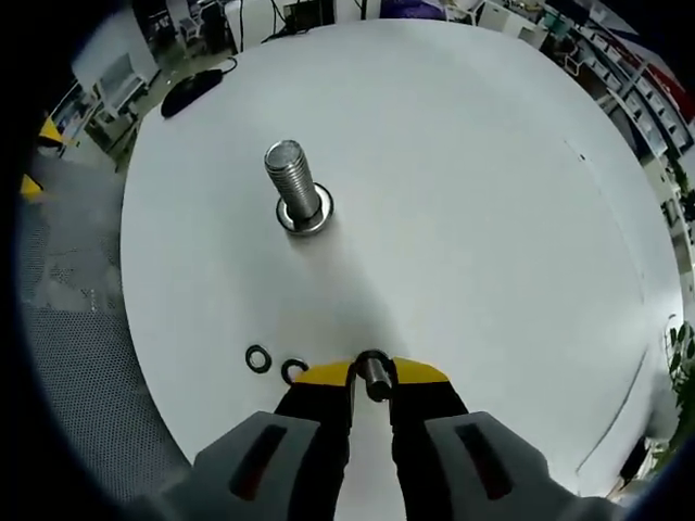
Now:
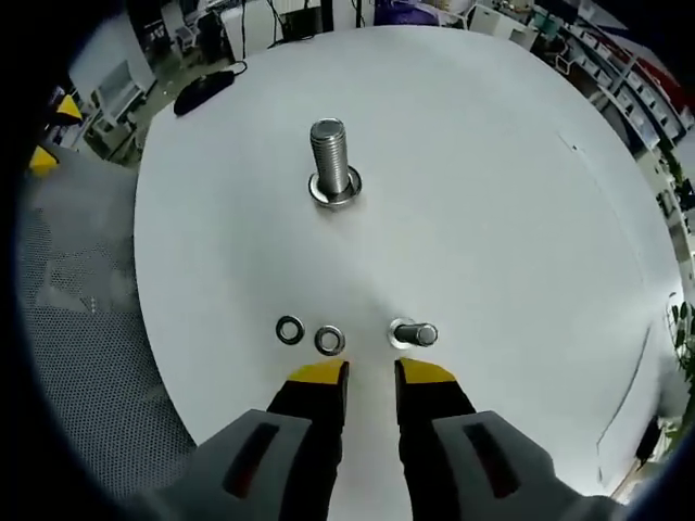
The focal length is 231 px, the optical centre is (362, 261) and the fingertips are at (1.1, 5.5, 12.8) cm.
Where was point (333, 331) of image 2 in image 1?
[298, 363]
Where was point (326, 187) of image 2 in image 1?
[295, 213]
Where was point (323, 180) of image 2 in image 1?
[290, 206]
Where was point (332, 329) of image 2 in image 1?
[298, 362]
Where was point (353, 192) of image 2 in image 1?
[323, 218]
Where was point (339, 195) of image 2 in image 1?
[310, 221]
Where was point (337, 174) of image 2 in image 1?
[304, 200]
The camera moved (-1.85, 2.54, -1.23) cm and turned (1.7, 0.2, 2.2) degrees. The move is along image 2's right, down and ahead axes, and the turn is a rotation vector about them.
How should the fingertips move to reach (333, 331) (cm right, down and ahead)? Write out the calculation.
Match in image 1: (298, 363)
Lens distortion: too large to triangulate
Depth ≈ 14.0 cm
Right of the camera ≈ -1.9 cm
Down from the camera ≈ 4.4 cm
Offset = (right, down, depth) - fingertips = (-1.9, 4.4, 14.0) - (1.1, 5.5, 12.8) = (-3.0, -1.1, 1.2) cm
Is that point where the fingertips would close? maybe
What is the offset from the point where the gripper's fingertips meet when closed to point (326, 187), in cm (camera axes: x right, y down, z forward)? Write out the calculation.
Match in image 1: (295, 213)
Lens distortion: small
Corrected for the turn = (295, 213) rotated by (-1.7, -0.2, -2.2) degrees = (293, 223)
Parallax in y = 223 - 187 = 36 px
Pixels from centre = 223 - 261 = -38 px
Depth = (focal length * move down - pixels from centre * move ahead) / parallax = (231 * 2.54 - (-38) * (-1.23)) / 36 = (586.74 - 46.74) / 36 = 540 / 36 = 15.0 cm
Right of the camera ≈ -2.5 cm
Down from the camera ≈ -5.0 cm
Offset = (right, down, depth) - fingertips = (-2.5, -5.0, 15.0) - (1.1, 5.5, 12.8) = (-3.6, -10.5, 2.2) cm
Is that point where the fingertips would close? no
